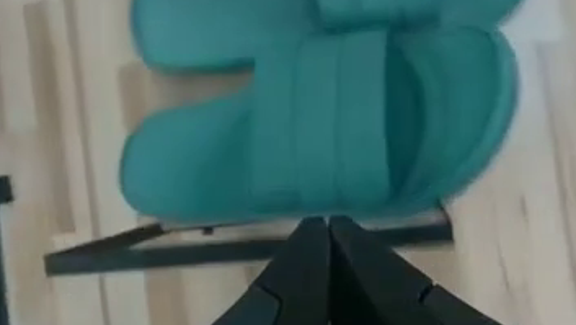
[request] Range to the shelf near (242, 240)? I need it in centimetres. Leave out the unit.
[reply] 42.3
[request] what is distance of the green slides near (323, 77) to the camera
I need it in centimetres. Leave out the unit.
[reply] 27.8
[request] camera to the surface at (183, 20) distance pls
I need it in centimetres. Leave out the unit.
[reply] 35.8
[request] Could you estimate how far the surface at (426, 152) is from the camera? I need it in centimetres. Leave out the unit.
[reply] 26.8
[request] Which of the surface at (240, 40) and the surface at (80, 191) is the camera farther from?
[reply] surface at (80, 191)
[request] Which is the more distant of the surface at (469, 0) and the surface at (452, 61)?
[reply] surface at (469, 0)
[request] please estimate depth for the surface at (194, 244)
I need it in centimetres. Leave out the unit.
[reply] 43.2
